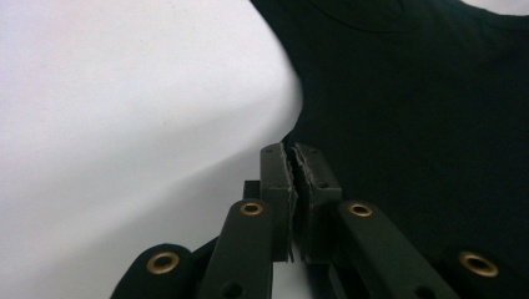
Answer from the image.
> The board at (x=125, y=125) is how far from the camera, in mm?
I'd say 138 millimetres.
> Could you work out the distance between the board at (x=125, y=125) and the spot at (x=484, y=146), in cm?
22.1 centimetres or so.
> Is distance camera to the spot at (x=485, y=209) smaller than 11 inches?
Yes
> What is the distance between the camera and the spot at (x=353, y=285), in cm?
The depth is 6.6 centimetres.
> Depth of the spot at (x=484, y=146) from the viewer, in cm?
Depth: 17.8 centimetres.
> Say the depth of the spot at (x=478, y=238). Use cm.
It's roughly 13.1 centimetres from the lens.
